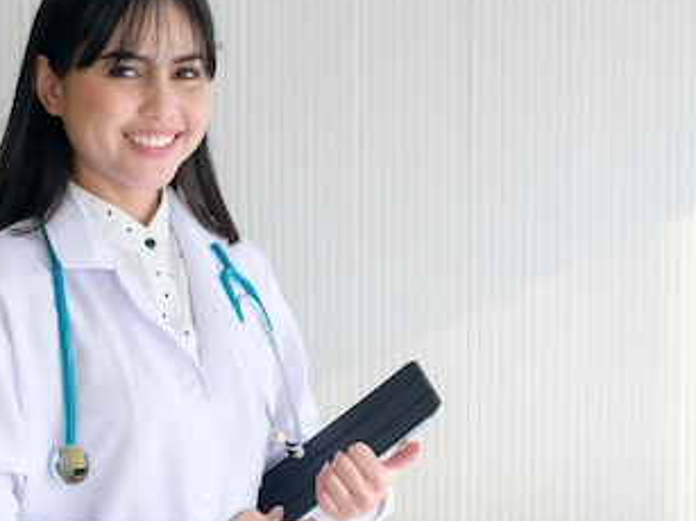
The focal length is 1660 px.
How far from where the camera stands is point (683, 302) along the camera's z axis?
222 centimetres

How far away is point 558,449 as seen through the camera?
2232mm

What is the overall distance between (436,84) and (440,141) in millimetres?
75

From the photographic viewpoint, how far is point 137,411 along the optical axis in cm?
146

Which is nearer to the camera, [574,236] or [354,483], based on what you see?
[354,483]

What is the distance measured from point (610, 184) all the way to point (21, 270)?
3.21ft

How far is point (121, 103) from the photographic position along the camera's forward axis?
4.94ft

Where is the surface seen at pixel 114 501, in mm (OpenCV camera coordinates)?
(-203, 210, 1453)

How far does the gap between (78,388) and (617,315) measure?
97 cm

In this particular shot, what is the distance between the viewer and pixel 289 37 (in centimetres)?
220

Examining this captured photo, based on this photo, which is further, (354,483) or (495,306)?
(495,306)

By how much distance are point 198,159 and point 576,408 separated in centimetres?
77

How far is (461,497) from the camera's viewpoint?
88.0 inches

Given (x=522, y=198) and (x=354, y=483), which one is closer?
(x=354, y=483)

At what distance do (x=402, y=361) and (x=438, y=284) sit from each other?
11 centimetres

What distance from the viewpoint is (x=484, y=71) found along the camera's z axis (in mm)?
2205

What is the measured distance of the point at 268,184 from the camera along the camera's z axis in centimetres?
221

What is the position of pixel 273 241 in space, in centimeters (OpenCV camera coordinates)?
(-10, -3, 222)

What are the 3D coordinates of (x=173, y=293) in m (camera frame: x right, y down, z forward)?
(-0.16, 0.03, 1.57)

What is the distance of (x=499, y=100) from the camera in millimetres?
2207

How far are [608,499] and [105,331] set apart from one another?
978 millimetres
